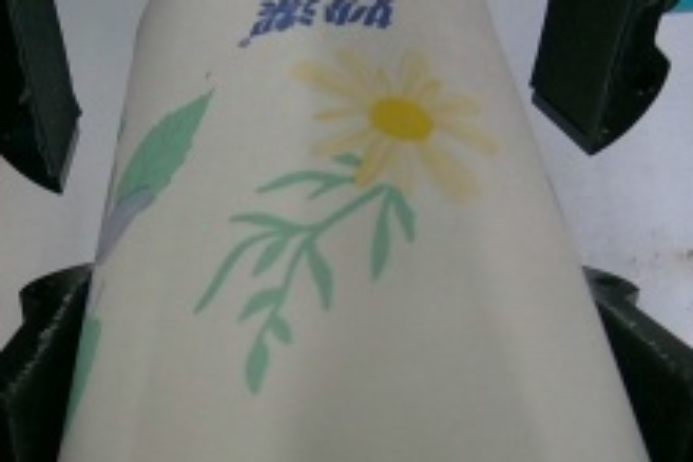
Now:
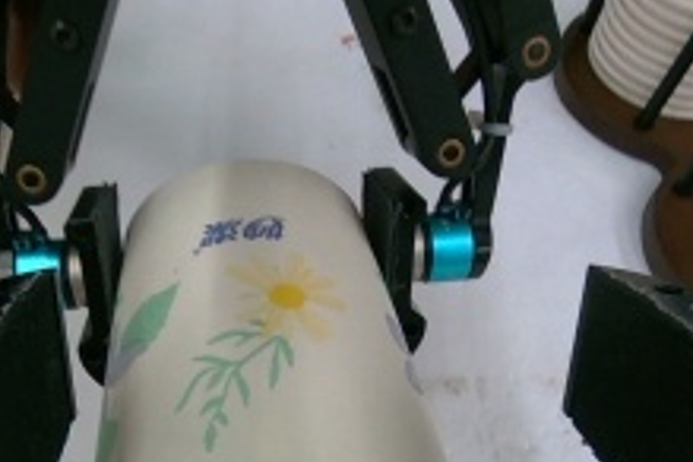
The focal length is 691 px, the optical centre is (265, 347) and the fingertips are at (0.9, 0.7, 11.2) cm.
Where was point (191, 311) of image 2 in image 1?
[231, 138]
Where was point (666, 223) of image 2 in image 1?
out of view
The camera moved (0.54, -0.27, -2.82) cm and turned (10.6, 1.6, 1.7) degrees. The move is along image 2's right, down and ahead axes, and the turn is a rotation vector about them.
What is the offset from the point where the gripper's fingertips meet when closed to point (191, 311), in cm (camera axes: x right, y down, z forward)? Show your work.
Same point in image 1: (231, 138)
Lens distortion: small
Without the rotation = (231, 138) rotated by (-10.6, -1.6, -1.7) degrees = (209, 273)
Parallax in y = 273 - 311 = -38 px
Pixels from centre = 273 - 347 = -74 px
Depth = (focal length * move down - pixels from centre * move ahead) / parallax = (691 * (-0.27) - (-74) * (-2.82)) / (-38) = (-186.57 - 208.68) / (-38) = -395.25 / (-38) = 10.4 cm
Right of the camera = (x - centre x) * depth / focal length = (191 - 265) * 10.4 / 691 = -1.1 cm
Down from the camera = (y - centre y) * depth / focal length = (311 - 347) * 10.4 / 691 = -0.5 cm
Offset = (right, down, depth) - fingertips = (-1.1, -0.5, 10.4) - (0.9, 0.7, 11.2) = (-2.0, -1.2, -0.8) cm
Is that point where the fingertips would close? maybe
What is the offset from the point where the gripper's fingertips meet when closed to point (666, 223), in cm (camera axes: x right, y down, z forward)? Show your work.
Same point in image 1: out of view, so can't triangulate
Depth by eye: about 26.3 cm
Right of the camera: about 15.4 cm
Down from the camera: about -4.8 cm
Offset = (right, down, depth) - fingertips = (15.4, -4.8, 26.3) - (0.9, 0.7, 11.2) = (14.5, -5.5, 15.1) cm
Is that point where the fingertips would close? no
